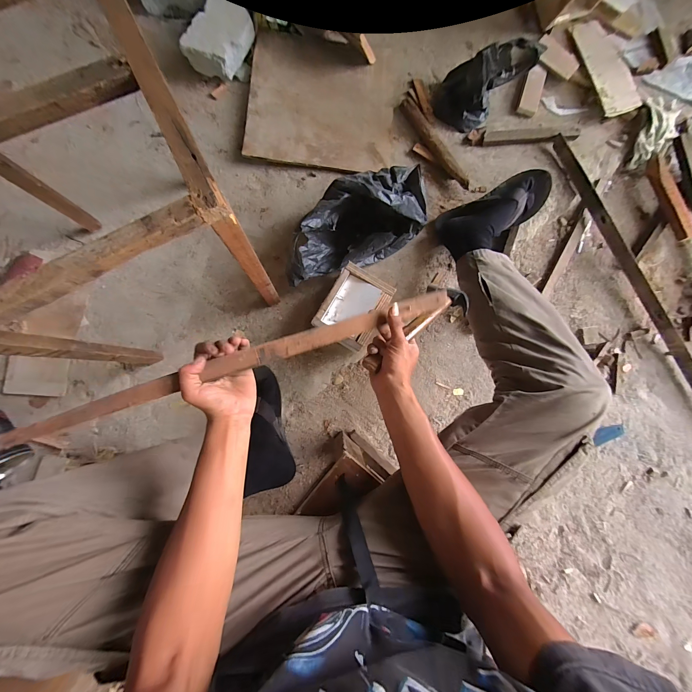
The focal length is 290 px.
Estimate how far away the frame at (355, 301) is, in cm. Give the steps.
Edges: (381, 281), (341, 347)
True size ≈ 17.0 cm
Apparent size = √((381 - 341)² + (347 - 281)²) = 77 px
Distance from the camera = focal length × true size / apparent size = 290 × 17.0 / 77 = 64.0 cm
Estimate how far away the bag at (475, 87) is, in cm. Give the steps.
Edges: (534, 37), (454, 130)
True size ≈ 30.3 cm
Apparent size = √((534 - 454)² + (130 - 37)²) = 123 px
Distance from the camera = focal length × true size / apparent size = 290 × 30.3 / 123 = 71.4 cm
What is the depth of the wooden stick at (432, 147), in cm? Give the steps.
Edges: (401, 101), (467, 190)
True size ≈ 29.1 cm
Apparent size = √((467 - 401)² + (190 - 101)²) = 111 px
Distance from the camera = focal length × true size / apparent size = 290 × 29.1 / 111 = 76.0 cm
